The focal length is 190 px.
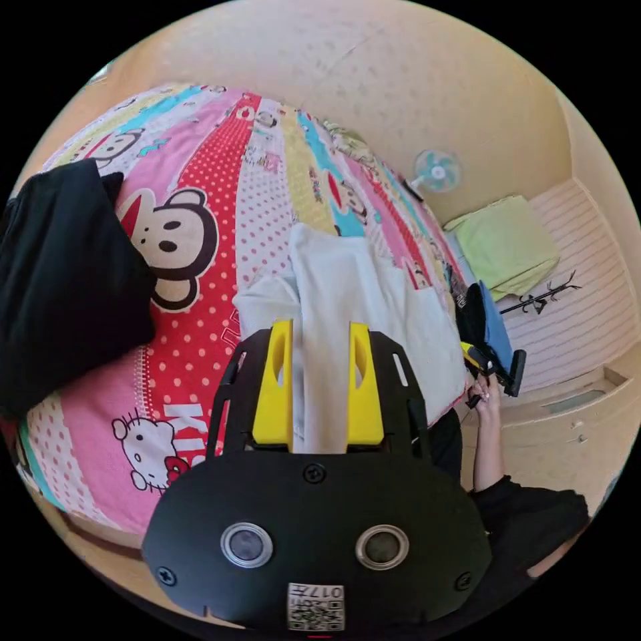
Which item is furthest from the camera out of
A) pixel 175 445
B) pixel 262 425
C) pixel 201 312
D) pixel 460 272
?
pixel 460 272

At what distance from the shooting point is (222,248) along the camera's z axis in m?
0.220

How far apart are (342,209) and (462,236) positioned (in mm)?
2200

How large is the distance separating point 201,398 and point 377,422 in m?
0.169

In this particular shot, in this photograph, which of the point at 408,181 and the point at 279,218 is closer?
the point at 279,218

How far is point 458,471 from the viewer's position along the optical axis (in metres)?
0.391

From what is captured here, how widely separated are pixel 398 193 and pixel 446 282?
638 millimetres

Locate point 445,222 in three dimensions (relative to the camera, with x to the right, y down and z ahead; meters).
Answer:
(1.524, -1.310, 1.844)

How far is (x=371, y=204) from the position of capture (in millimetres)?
588

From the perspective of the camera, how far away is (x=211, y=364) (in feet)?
0.567

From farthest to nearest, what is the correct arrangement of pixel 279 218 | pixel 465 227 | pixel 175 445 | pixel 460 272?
pixel 465 227 > pixel 460 272 > pixel 279 218 > pixel 175 445

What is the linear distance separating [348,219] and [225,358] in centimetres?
44.2

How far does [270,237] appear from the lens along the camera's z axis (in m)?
0.272

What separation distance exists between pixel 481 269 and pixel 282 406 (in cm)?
245.4

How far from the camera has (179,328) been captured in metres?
0.168

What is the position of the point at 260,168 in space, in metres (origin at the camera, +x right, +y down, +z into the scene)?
(-0.141, -0.352, 0.317)

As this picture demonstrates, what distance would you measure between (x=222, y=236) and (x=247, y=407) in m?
0.248

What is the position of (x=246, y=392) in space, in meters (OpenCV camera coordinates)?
(-0.034, 0.029, 0.076)

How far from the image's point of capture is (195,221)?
20.7 cm

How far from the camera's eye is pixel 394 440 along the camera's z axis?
6.0cm

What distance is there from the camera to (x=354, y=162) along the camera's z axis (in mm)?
745

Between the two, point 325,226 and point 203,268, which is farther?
point 325,226

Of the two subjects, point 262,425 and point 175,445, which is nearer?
point 262,425
